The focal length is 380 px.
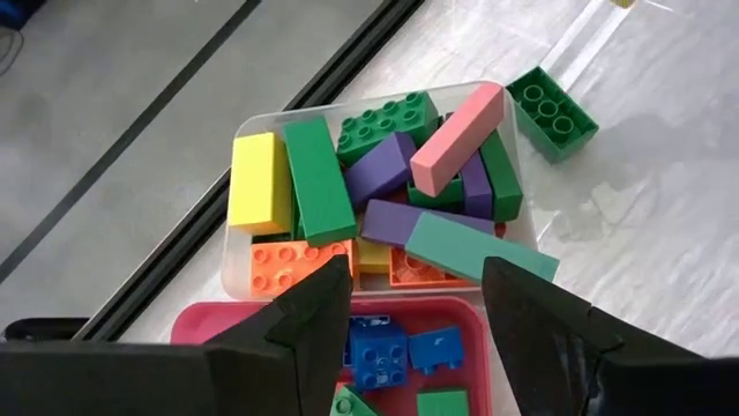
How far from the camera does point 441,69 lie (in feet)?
1.04

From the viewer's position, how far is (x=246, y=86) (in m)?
1.50

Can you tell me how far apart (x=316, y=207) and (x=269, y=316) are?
0.15 metres

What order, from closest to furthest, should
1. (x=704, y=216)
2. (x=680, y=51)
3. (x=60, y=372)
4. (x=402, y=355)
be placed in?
(x=60, y=372) → (x=402, y=355) → (x=704, y=216) → (x=680, y=51)

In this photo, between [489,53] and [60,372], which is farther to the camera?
[489,53]

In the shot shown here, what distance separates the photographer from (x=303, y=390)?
0.214 ft

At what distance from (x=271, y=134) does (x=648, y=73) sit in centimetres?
27.9

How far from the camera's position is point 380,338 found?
0.22 meters

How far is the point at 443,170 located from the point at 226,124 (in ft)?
4.71

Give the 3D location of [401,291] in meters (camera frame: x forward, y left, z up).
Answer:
(0.205, -0.016, -0.043)

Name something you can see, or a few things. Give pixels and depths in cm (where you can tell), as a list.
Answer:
- clear plastic tray [240, 268]
- blocks [381, 186]: 22.4 cm

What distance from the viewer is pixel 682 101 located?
0.870ft

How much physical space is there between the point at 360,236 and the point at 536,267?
0.320ft

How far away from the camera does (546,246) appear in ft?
0.85

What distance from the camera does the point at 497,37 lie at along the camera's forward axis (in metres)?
0.31

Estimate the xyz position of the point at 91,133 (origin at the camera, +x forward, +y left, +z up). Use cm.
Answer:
(162.7, 123.6, 34.6)

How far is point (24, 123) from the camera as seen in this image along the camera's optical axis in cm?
174.6

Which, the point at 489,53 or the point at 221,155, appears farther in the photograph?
the point at 221,155
